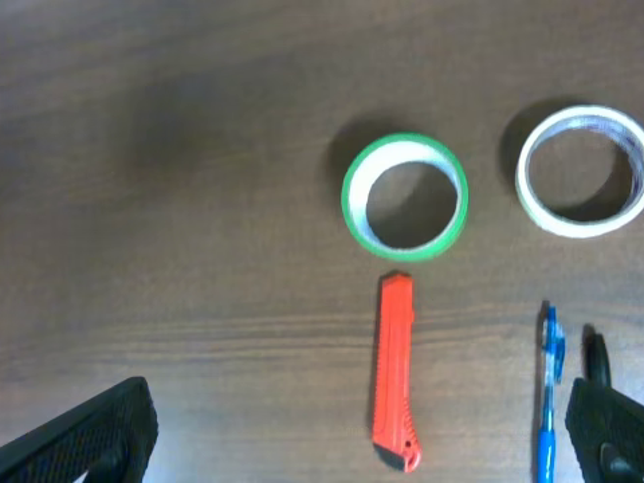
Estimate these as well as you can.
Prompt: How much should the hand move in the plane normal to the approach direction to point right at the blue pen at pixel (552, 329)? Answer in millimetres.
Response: 136 millimetres right / 121 millimetres down

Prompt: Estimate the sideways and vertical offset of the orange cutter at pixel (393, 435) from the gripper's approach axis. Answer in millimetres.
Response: 21 millimetres right / 203 millimetres down

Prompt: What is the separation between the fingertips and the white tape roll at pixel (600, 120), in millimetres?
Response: around 301 millimetres

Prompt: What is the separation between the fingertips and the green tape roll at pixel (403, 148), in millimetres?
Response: around 253 millimetres

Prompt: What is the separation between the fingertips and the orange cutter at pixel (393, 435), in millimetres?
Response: around 265 millimetres

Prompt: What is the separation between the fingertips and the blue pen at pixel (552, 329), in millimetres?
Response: around 265 millimetres

